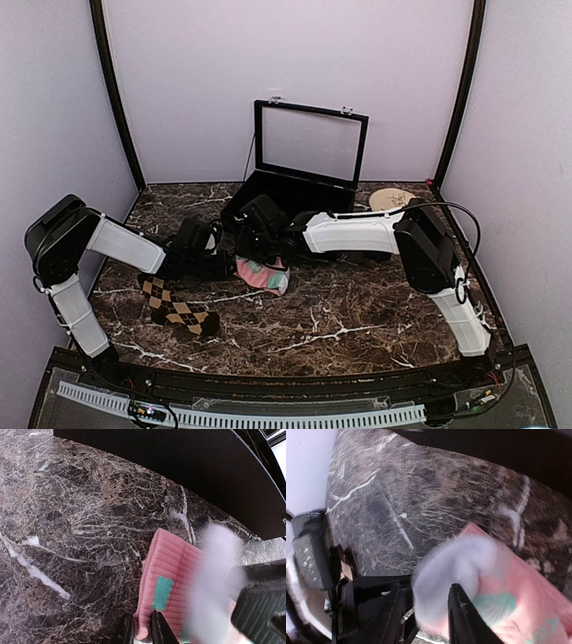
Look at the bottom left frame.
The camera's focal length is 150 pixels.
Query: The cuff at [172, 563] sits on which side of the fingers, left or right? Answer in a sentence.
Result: For the cuff at [172, 563], it's right.
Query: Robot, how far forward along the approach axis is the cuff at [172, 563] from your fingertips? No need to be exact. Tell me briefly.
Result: Still 30 mm.
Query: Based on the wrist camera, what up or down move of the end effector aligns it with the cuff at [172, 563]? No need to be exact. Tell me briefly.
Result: Looks like 22 mm up.
